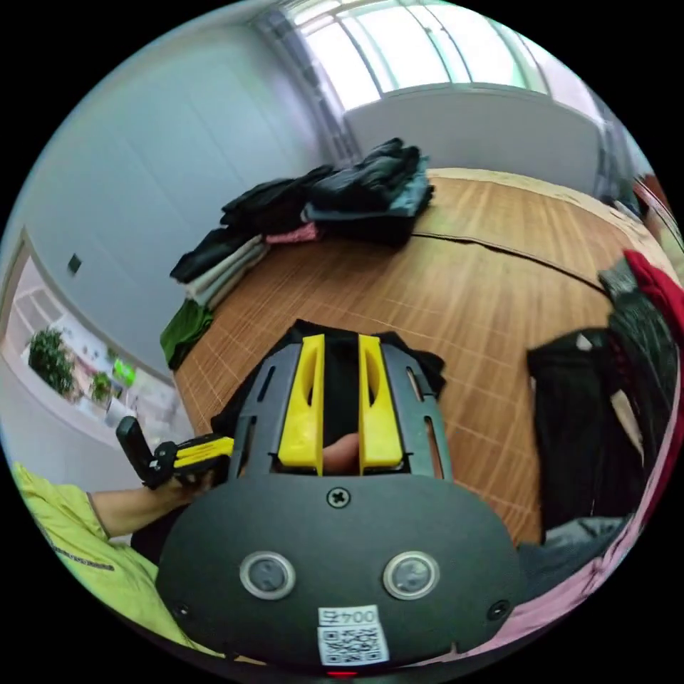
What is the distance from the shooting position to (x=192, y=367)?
0.587 metres

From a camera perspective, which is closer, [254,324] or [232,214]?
[254,324]

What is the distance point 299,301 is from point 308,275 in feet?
0.386

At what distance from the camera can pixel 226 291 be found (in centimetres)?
78.2

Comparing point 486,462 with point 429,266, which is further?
point 429,266

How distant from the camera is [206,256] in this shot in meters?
0.694

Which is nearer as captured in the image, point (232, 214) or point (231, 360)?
point (231, 360)

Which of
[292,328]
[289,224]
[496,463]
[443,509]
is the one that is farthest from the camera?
[289,224]

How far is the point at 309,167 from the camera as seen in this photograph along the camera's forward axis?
166.6 centimetres

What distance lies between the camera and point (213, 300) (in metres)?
0.748

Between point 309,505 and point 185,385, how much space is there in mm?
745

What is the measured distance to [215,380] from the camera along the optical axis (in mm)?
496

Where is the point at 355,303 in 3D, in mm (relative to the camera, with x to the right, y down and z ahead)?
(28, -98, 460)

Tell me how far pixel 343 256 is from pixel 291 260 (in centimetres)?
23.9

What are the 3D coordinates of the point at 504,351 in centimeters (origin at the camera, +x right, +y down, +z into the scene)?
(28.1, 1.0, 27.8)

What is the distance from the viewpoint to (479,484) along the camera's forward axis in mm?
195

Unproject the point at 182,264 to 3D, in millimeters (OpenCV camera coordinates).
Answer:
(-776, -389, 722)

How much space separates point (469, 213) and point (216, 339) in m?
0.992

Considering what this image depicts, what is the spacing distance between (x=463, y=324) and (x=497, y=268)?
0.204 m

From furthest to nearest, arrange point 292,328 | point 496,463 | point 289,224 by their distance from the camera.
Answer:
point 289,224
point 292,328
point 496,463

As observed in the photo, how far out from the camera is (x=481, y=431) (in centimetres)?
23.5

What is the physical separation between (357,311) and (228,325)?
0.473 metres

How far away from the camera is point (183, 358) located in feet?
2.126
